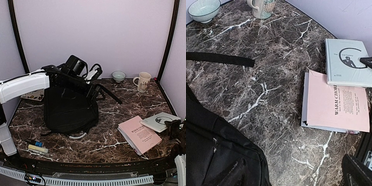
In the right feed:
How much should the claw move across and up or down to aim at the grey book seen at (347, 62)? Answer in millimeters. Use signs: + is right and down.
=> (166, -20)
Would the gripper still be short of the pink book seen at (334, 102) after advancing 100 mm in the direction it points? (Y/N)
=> Y
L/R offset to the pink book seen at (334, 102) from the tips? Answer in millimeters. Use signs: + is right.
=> 108
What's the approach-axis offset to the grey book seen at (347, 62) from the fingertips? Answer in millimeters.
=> 331
